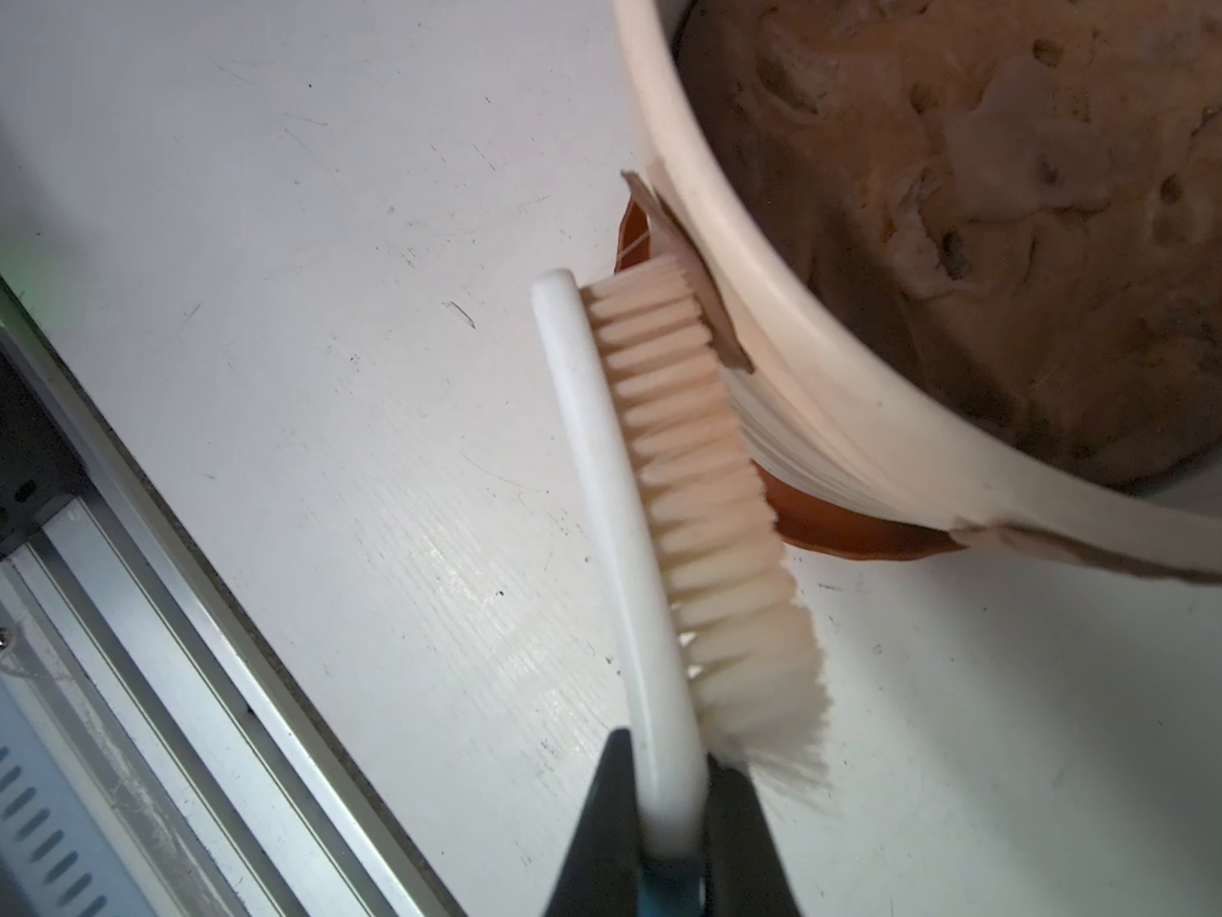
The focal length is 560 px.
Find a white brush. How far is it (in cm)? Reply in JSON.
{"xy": [718, 649], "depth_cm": 8.8}
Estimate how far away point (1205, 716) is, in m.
0.24
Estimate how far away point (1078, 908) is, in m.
0.23
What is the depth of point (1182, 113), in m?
0.15
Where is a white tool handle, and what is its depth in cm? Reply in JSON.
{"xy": [668, 749], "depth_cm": 7.7}
